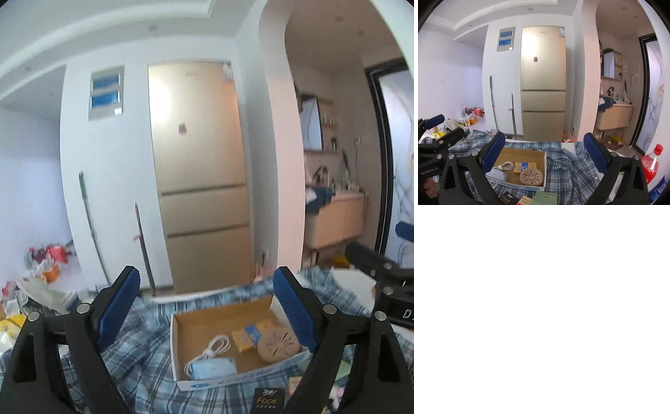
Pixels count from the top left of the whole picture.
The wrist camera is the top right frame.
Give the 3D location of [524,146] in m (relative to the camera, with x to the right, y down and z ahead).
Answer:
(-0.100, 0.215, 0.464)

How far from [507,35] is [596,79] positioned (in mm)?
1673

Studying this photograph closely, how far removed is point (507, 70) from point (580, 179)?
1.71 meters

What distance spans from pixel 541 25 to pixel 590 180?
203.4 centimetres

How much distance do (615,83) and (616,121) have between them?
0.77 metres

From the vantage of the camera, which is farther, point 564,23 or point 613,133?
point 613,133

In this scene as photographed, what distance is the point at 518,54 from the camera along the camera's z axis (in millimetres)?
1449

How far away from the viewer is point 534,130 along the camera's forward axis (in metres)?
1.20

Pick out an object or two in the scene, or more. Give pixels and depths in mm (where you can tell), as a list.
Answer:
- fridge (543,32): 916 mm
- plaid cloth (569,170): 310 mm
- small black packet (508,199)
- box (518,186): 216 mm

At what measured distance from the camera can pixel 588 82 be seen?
1.12 meters

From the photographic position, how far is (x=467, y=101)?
7.980 feet

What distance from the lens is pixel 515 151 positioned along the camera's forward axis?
394 millimetres

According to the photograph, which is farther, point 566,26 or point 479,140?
point 566,26

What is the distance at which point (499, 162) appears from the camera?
335 mm

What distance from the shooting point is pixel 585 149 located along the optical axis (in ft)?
1.31

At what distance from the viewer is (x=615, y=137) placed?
5.311 ft

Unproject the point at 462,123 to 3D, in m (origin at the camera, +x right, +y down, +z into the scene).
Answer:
(-2.199, 0.493, 1.927)

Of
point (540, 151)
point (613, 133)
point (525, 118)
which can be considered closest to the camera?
point (540, 151)
